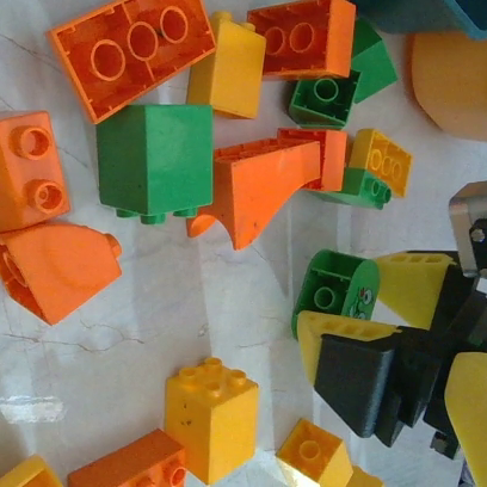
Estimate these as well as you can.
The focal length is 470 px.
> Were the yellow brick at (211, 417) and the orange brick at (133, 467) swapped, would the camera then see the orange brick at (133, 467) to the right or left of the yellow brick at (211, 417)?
right
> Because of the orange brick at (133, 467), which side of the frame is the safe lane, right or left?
right
